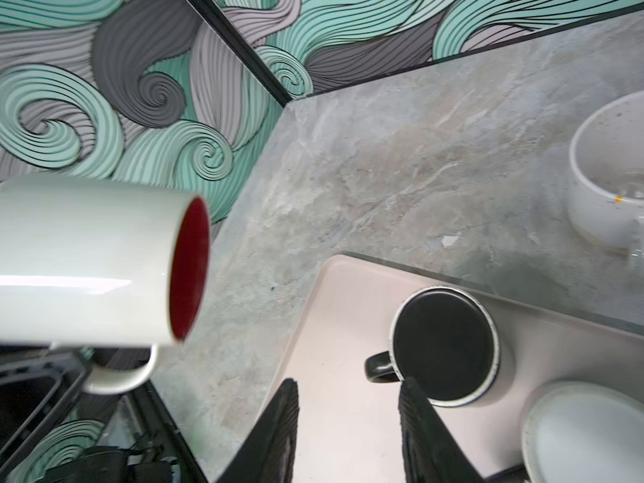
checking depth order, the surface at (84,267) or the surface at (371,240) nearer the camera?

surface at (84,267)

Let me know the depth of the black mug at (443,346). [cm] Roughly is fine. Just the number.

19

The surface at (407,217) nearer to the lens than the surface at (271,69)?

Yes.

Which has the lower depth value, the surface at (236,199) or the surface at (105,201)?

surface at (105,201)

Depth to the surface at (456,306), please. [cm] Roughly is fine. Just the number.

20

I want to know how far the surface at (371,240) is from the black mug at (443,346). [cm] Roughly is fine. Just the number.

22

